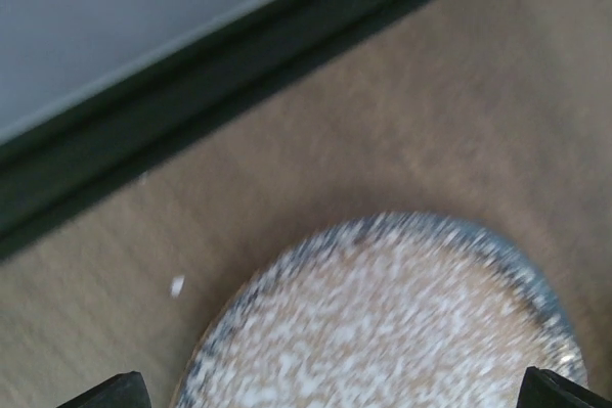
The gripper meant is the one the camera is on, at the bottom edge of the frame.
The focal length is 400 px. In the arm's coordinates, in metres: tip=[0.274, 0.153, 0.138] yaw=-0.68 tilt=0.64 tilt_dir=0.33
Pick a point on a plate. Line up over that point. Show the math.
Plate: at (379, 358)
Where the gripper would land: (252, 340)
Offset right in the picture ≈ 0.072 m
Offset up in the picture ≈ -0.015 m
Picture right, in the arm's axes = (cos(yaw), sin(yaw)) = (cos(-0.68), sin(-0.68)) = (0.778, -0.629)
Picture up, in the arm's axes = (-sin(yaw), cos(yaw)) = (0.629, 0.778)
Move = offset right × picture right + offset up × picture up = 0.072 × (0.778, -0.629) + (-0.015) × (0.629, 0.778) = (0.047, -0.057) m
Target = tip + move = (0.274, 0.153) + (0.047, -0.057) = (0.321, 0.096) m
Length of the move = √(0.047² + (-0.057)²) = 0.074 m
Lined up already (within 0.02 m)? 0.074 ≥ 0.02, so no
